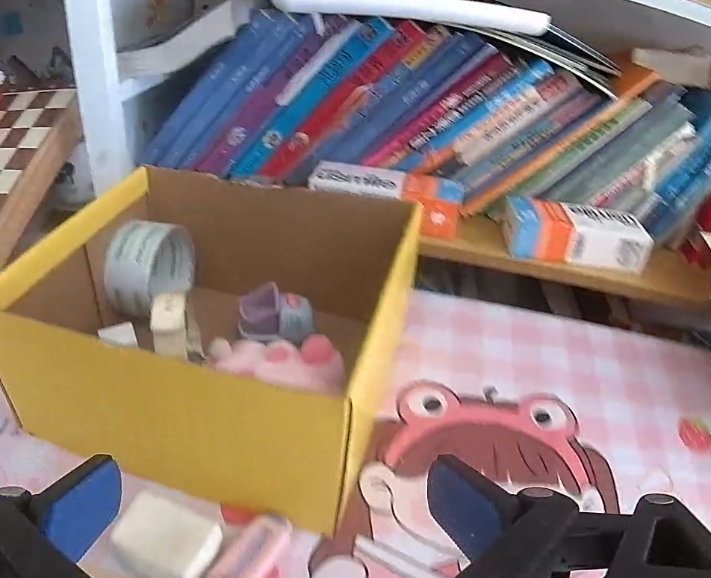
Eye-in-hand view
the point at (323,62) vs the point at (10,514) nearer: point at (10,514)
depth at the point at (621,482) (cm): 35.0
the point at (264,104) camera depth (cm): 54.8
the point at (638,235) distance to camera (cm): 49.6
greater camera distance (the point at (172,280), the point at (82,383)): point at (172,280)
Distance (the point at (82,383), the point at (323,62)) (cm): 37.8
